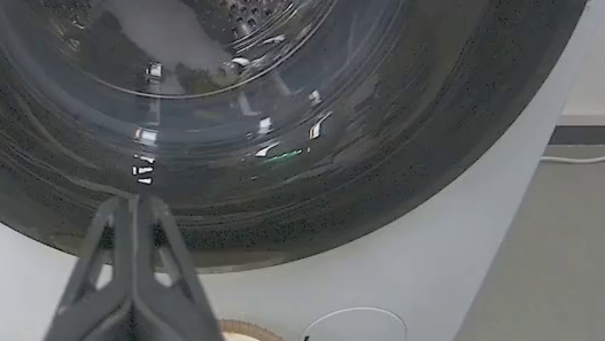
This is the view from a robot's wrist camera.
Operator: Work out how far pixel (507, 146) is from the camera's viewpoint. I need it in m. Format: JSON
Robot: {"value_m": 0.524}
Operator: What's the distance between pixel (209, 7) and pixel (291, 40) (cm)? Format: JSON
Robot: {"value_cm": 7.2}
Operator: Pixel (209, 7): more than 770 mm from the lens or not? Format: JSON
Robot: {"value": false}
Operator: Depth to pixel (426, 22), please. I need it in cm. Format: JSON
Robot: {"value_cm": 41.7}
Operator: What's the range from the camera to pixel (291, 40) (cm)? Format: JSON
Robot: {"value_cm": 47.1}
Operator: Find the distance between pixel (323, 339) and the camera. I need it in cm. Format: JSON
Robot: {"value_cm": 63.2}
